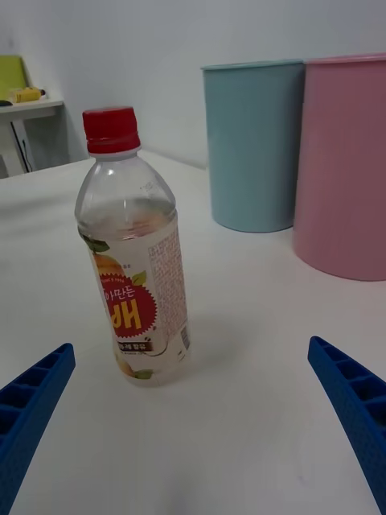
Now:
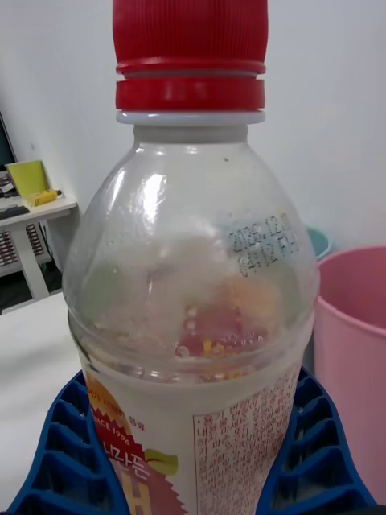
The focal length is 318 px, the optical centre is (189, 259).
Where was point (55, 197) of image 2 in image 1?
[38, 97]
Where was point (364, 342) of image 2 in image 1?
[347, 80]
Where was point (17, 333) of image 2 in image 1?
[12, 191]
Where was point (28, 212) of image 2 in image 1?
[11, 105]
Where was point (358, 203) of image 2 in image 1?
[353, 28]
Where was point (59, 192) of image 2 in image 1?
[43, 92]
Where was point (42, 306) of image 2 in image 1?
[35, 175]
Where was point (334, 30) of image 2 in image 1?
out of view
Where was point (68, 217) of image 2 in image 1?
[52, 122]
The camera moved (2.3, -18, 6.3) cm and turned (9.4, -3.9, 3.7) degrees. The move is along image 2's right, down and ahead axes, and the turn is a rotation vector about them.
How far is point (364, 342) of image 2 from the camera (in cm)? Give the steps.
Same point in image 1: (347, 80)
Lens distortion: too large to triangulate
Depth by eye ≈ 22.5 cm
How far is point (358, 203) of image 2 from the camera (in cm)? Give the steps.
Same point in image 1: (353, 28)
Lens distortion: too large to triangulate
Depth by eye ≈ 37.6 cm
